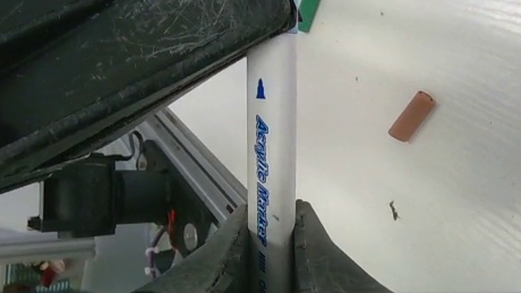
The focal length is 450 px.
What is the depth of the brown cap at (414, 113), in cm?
26.7
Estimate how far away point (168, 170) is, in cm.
52.8
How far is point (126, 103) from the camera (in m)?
0.095
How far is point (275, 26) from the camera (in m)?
0.096
